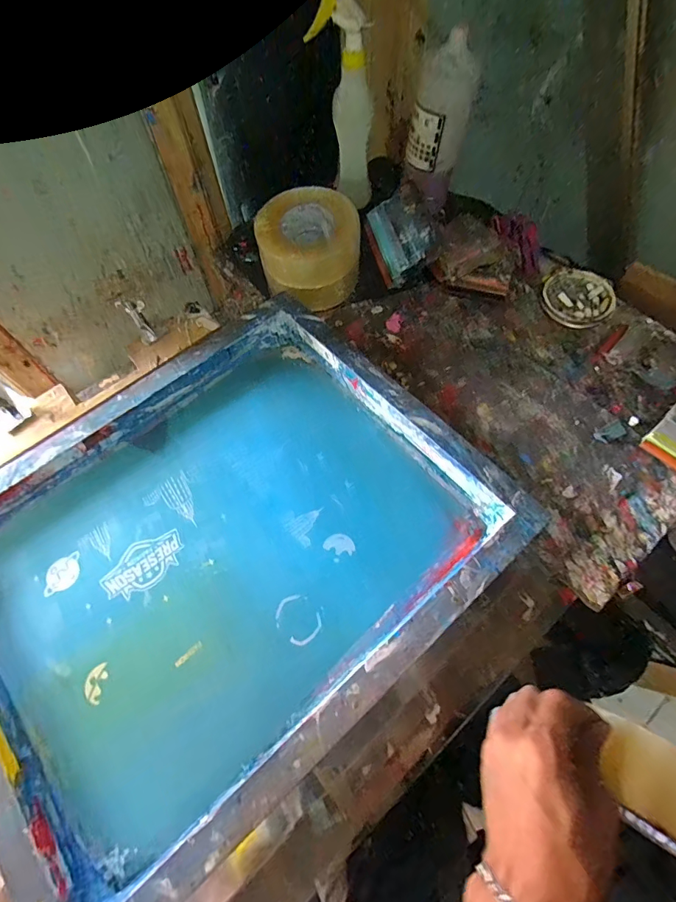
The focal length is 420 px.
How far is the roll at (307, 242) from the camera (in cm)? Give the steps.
Edge pixels: (313, 186), (313, 313)
Real size ≈ 18.7 cm
Size in the image = 313 - 186 = 127 px
Distance = focal length * real size / size in the image = 420 * 18.7 / 127 = 61.8 cm
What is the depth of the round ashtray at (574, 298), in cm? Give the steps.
Edge pixels: (540, 297), (616, 297)
Real size ≈ 11.1 cm
Size in the image = 616 - 540 = 76 px
Distance = focal length * real size / size in the image = 420 * 11.1 / 76 = 61.3 cm
